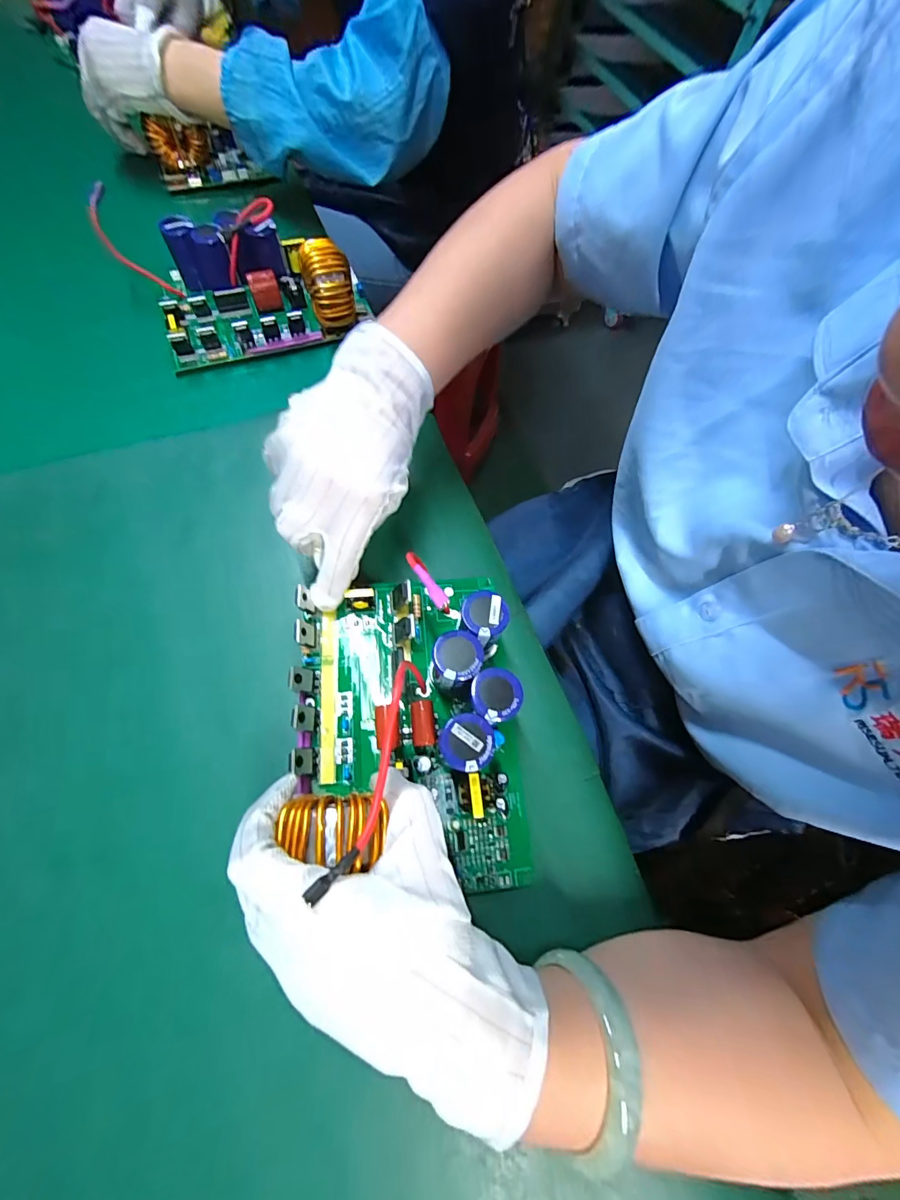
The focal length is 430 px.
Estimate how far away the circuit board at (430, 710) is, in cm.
25.4
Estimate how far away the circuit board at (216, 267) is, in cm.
41.3
